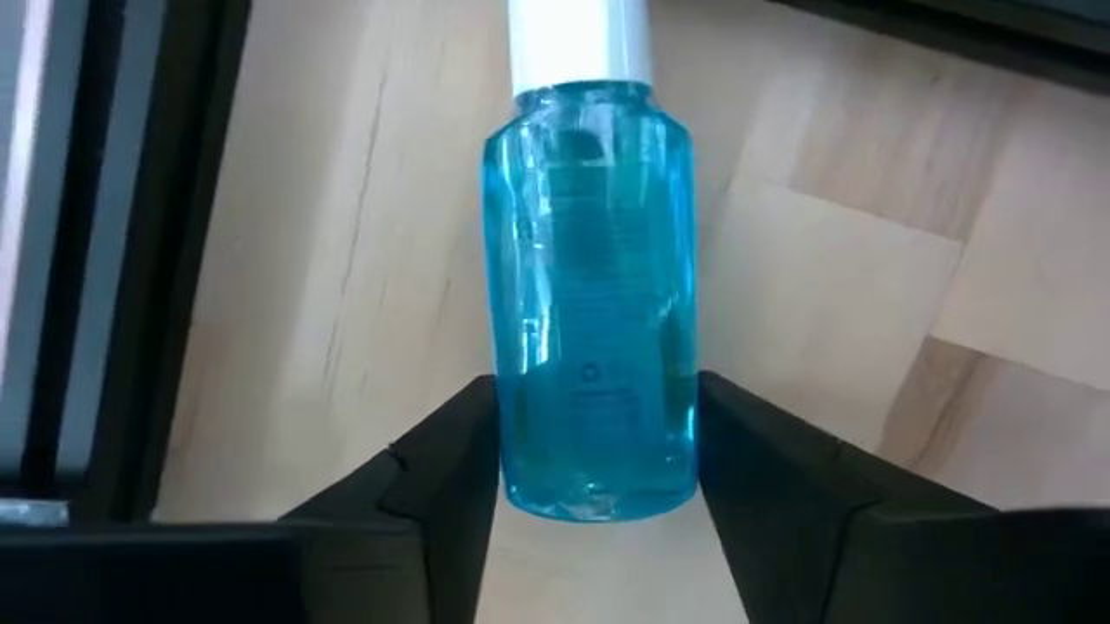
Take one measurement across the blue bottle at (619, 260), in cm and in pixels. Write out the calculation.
Real size ≈ 3.5 cm
Endpoints: (485, 262), (696, 260)
Apparent size = sqrt((696 - 485)^2 + (262 - 260)^2) = 211 px
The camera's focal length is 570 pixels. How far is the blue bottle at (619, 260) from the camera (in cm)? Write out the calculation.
Depth = focal length * real size / apparent size = 570 * 3.5 / 211 = 9.5 cm
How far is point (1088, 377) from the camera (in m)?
0.102
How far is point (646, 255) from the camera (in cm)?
8.8
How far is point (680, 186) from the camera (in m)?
0.090
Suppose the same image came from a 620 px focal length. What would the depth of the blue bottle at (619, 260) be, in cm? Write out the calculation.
Depth = focal length * real size / apparent size = 620 * 3.5 / 211 = 10.3 cm
